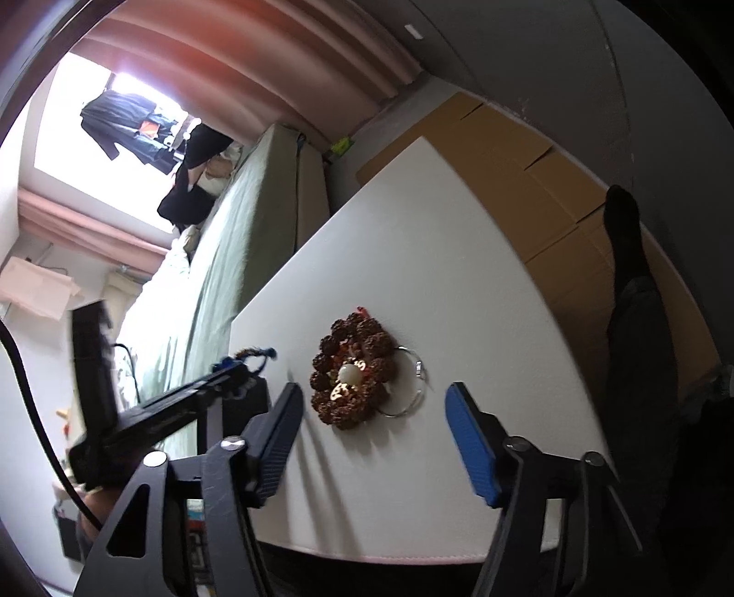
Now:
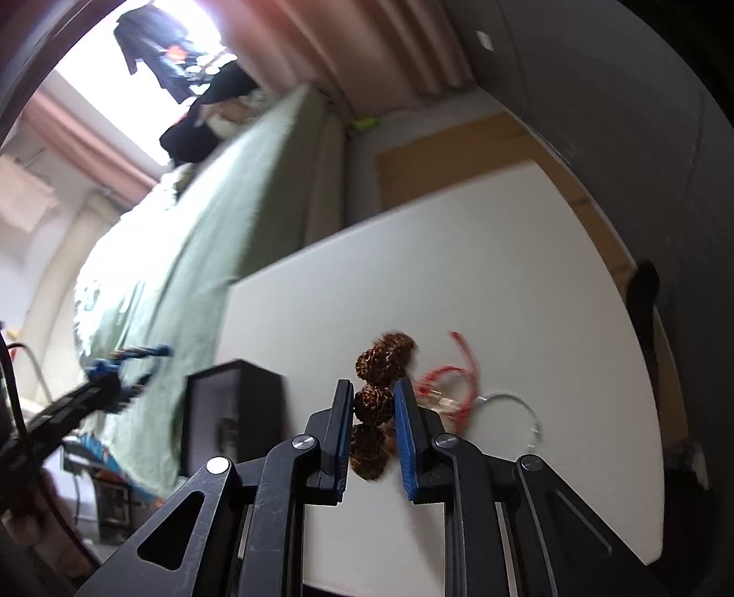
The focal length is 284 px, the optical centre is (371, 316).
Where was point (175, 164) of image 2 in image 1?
[179, 229]
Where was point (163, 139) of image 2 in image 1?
[160, 210]
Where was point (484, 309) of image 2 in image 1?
[378, 280]
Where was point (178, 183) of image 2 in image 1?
[186, 246]
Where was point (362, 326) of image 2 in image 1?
[305, 323]
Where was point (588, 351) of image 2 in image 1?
[465, 287]
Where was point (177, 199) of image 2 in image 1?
[189, 260]
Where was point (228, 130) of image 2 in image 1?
[218, 186]
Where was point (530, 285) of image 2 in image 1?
[411, 247]
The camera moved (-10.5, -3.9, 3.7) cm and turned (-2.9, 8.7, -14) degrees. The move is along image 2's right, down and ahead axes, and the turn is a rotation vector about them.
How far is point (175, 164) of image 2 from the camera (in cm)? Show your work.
In image 1: (179, 229)
Lens distortion: too large to triangulate
Estimated depth ≈ 141.4 cm
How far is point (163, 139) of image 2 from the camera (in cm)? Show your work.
In image 1: (160, 210)
Lens distortion: too large to triangulate
Estimated depth ≈ 122.3 cm
